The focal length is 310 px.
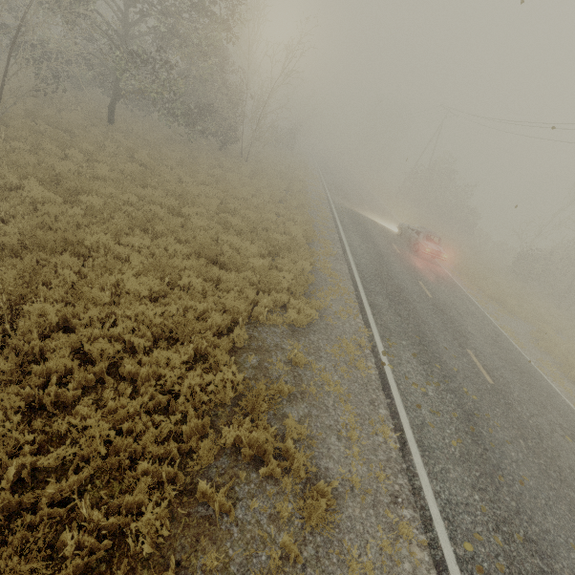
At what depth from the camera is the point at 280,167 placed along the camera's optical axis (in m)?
27.1

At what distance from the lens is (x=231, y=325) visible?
24.9 ft

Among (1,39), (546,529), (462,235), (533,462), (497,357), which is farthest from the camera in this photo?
(462,235)

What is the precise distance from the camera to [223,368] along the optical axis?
5371 millimetres

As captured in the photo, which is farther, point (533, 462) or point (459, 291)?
point (459, 291)

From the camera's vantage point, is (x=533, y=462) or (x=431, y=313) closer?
(x=533, y=462)

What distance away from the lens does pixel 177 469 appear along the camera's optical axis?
4.48m

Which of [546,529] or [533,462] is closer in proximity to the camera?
[546,529]

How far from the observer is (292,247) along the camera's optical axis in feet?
38.3

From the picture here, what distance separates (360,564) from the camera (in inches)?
157

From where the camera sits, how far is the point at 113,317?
236 inches

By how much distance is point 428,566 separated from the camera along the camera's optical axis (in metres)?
4.39

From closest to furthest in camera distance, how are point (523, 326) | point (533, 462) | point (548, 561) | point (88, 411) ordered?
point (88, 411), point (548, 561), point (533, 462), point (523, 326)

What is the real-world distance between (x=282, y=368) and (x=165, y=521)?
3.45 metres

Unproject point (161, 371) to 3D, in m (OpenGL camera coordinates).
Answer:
(-2.18, -1.46, -5.35)

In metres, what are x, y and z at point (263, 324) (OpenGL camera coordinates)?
(-0.62, -0.94, -7.86)

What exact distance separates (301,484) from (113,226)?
8.06 m

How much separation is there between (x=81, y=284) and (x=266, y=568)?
606 cm

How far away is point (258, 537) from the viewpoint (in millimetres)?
3988

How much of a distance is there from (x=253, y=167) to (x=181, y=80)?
923cm

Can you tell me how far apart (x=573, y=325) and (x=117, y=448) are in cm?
2503
